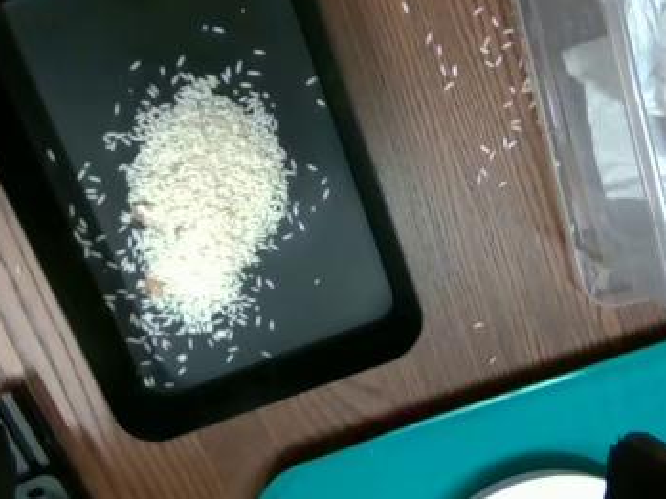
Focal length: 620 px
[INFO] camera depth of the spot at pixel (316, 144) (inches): 14.4
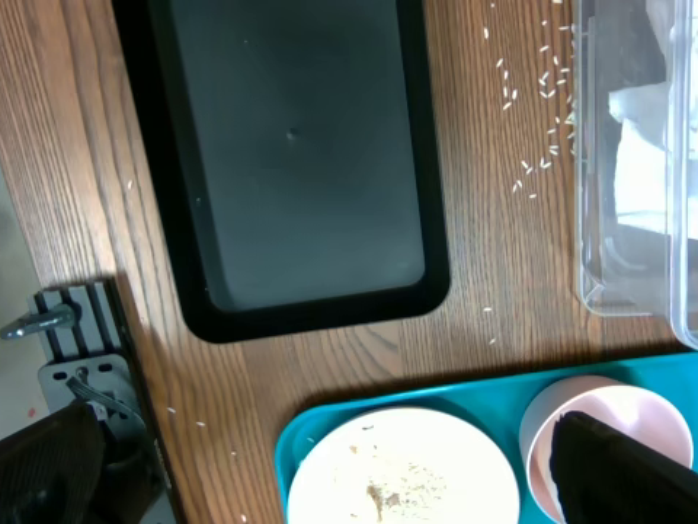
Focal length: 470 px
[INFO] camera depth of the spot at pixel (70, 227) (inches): 13.6
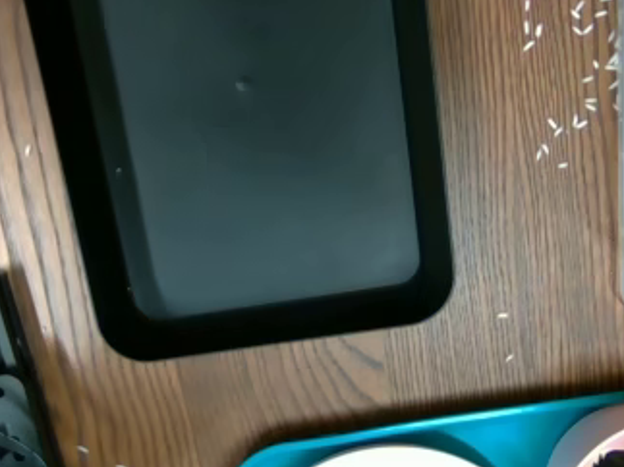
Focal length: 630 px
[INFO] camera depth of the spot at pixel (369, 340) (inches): 14.6
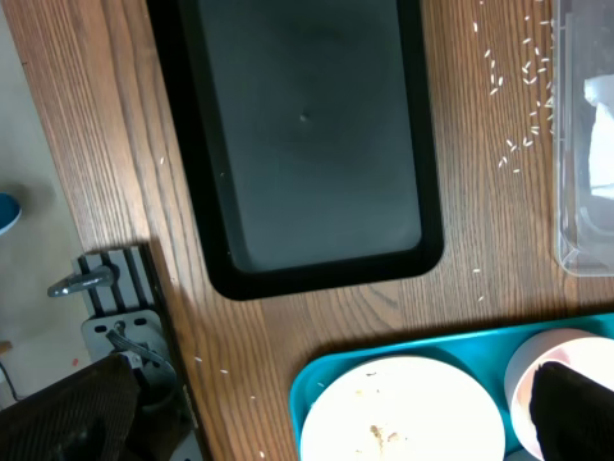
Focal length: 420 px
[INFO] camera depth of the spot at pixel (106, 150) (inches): 14.1
